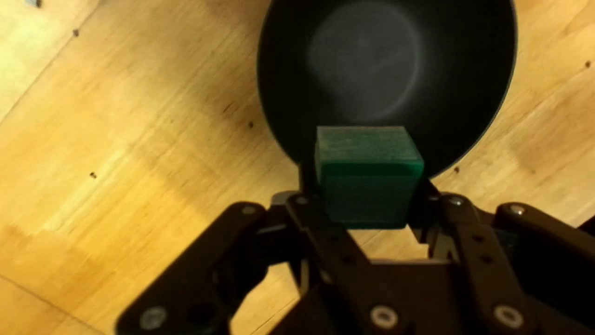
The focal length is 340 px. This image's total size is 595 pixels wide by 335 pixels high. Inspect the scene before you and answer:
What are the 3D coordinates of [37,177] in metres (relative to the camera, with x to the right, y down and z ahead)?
(-0.239, 0.007, 0.312)

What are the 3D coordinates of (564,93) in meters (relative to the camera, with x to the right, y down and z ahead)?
(0.254, -0.073, 0.327)

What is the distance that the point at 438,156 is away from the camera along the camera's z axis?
293mm

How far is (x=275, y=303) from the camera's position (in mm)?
373

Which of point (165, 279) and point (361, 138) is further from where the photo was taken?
point (361, 138)

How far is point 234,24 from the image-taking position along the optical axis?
0.286 metres

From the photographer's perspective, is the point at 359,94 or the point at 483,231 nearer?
the point at 483,231

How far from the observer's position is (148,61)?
0.290 metres

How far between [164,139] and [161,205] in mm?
66

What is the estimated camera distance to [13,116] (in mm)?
295

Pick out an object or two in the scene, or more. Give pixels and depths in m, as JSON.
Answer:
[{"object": "bowl", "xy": [367, 61], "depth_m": 0.303}]

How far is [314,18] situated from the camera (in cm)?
28.8

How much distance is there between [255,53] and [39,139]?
0.206m

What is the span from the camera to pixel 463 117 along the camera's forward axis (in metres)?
0.291

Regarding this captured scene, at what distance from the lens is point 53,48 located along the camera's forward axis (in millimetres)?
282

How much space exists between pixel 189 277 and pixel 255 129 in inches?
9.33

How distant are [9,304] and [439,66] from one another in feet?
1.574

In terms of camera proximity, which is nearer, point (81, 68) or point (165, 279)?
point (165, 279)
